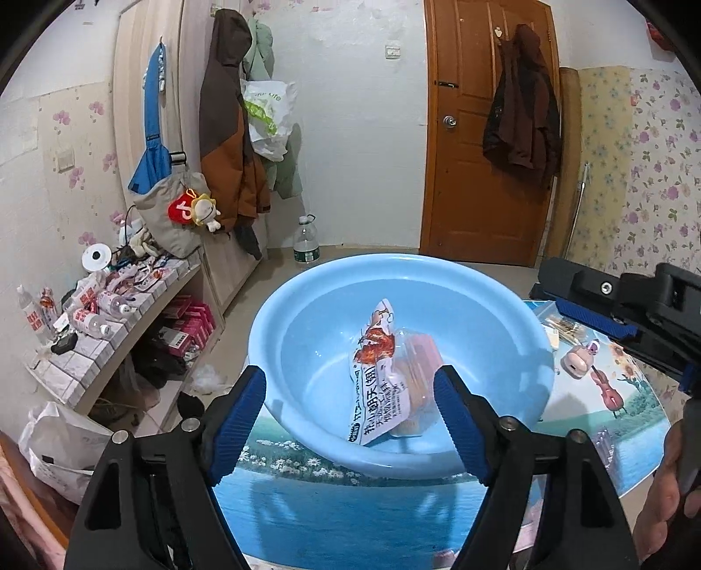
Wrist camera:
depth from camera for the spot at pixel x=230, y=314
128.8cm

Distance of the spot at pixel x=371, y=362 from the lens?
23.3cm

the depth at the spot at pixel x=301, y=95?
118.0cm

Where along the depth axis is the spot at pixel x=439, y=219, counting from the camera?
154.7cm

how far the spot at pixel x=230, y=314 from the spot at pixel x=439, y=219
131.5cm

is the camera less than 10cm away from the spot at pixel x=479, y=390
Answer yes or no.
no

